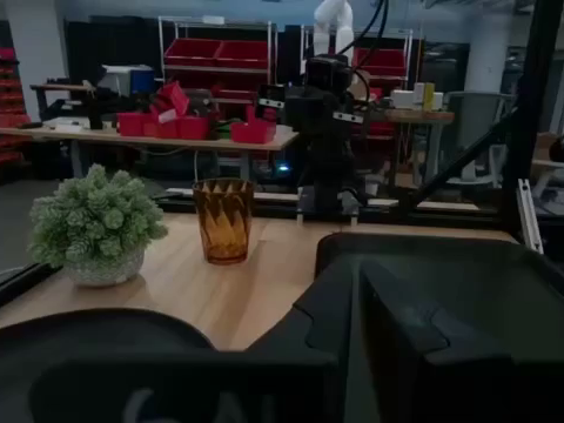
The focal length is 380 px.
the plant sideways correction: 27 centimetres to the left
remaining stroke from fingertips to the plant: 30 centimetres
